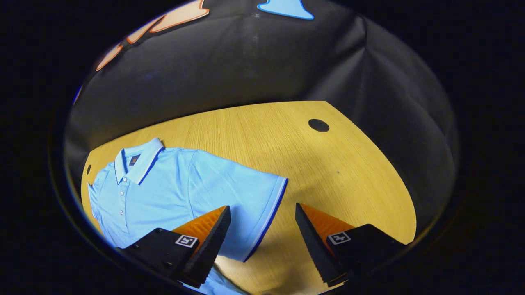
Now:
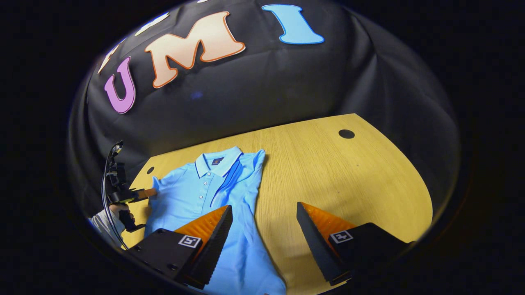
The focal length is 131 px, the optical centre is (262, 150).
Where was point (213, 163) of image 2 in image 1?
[131, 162]
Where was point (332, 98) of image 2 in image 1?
[301, 79]
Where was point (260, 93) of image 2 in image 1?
[201, 61]
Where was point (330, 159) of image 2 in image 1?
[294, 164]
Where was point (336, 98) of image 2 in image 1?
[307, 82]
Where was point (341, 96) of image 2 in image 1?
[313, 80]
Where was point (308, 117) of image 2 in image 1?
[264, 99]
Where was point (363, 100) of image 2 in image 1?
[337, 89]
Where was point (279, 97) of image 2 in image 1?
[227, 68]
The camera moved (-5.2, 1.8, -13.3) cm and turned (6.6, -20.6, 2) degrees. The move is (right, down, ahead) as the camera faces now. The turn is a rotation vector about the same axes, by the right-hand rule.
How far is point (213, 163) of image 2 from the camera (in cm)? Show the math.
Match in image 1: (131, 162)
Lens distortion: too large to triangulate
Depth ≈ 39.9 cm
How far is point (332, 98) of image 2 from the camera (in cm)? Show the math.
Match in image 1: (301, 79)
Lens distortion: too large to triangulate
Depth ≈ 43.6 cm
